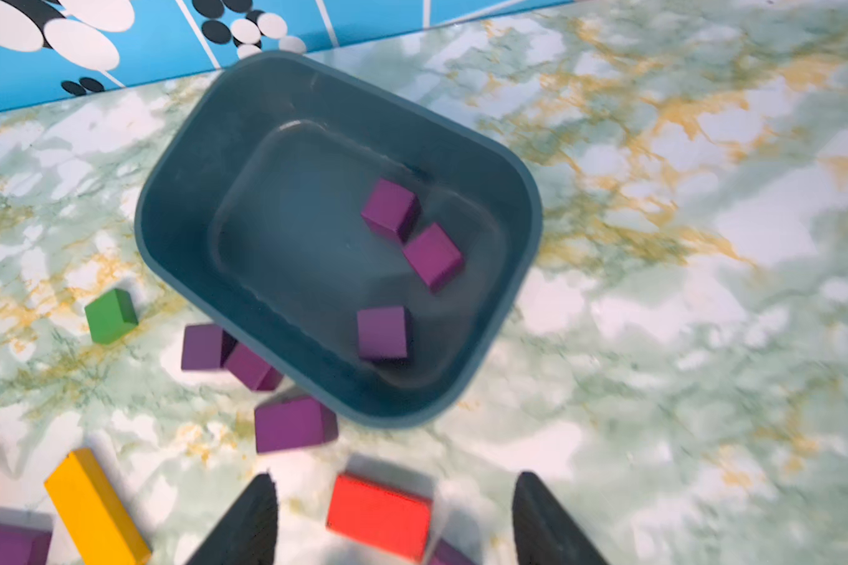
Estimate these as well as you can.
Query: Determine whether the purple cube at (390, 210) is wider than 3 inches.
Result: No
